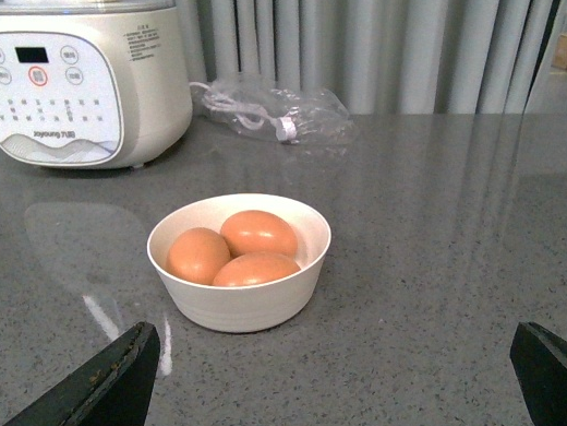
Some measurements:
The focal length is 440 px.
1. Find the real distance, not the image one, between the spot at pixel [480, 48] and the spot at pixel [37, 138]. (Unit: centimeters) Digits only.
63.9
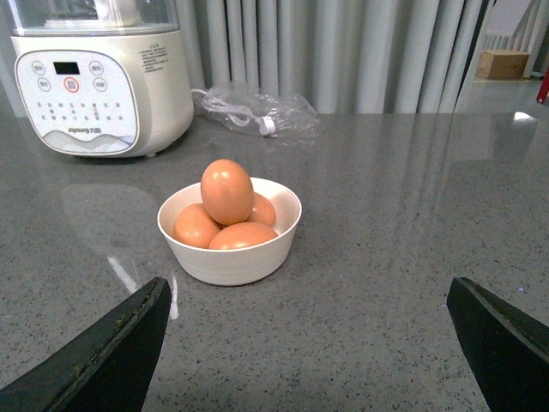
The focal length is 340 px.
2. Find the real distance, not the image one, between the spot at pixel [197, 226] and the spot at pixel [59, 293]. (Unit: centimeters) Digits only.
12.2
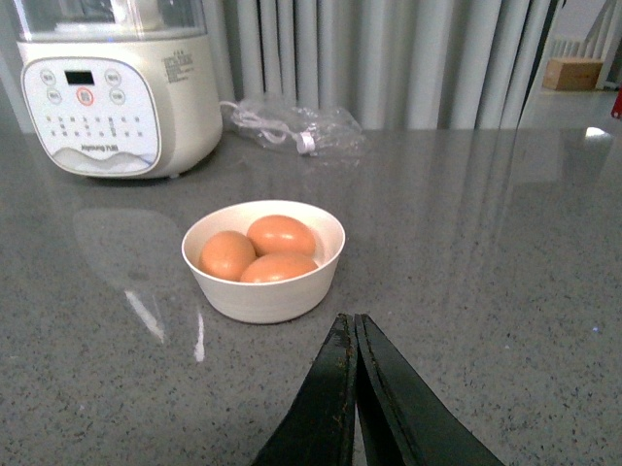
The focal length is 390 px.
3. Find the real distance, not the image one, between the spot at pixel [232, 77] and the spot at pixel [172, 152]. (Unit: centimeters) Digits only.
29.2
